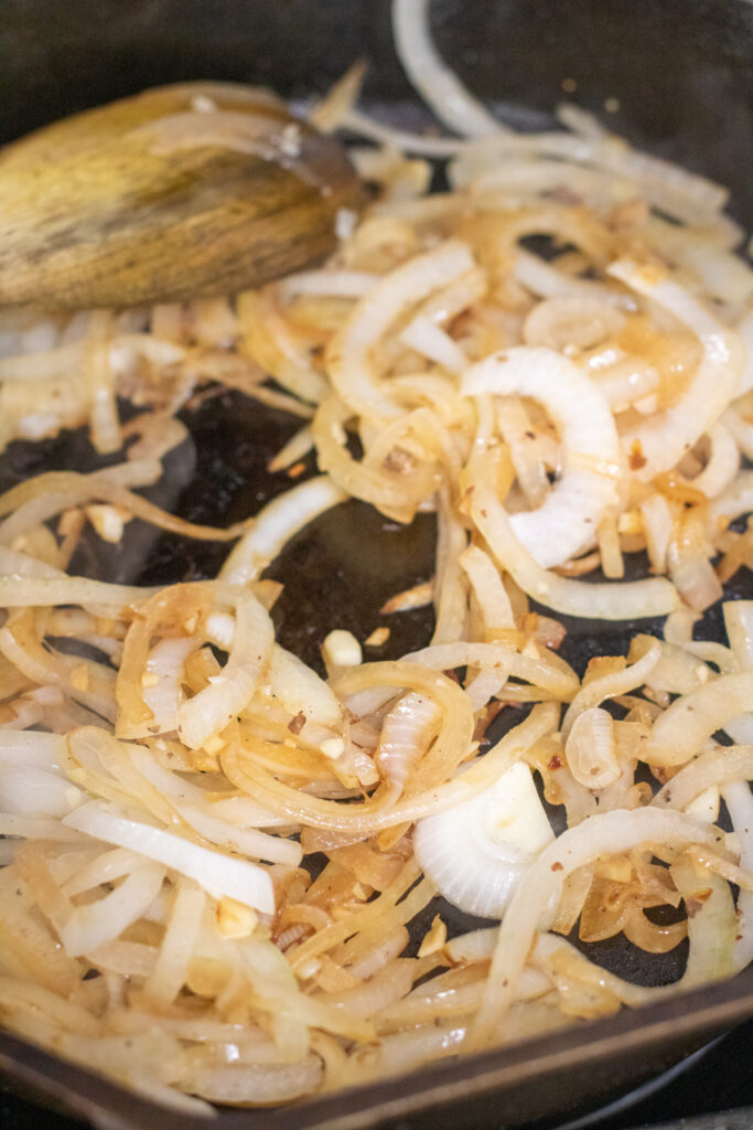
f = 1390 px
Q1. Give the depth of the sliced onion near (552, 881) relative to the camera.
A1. 0.291 meters

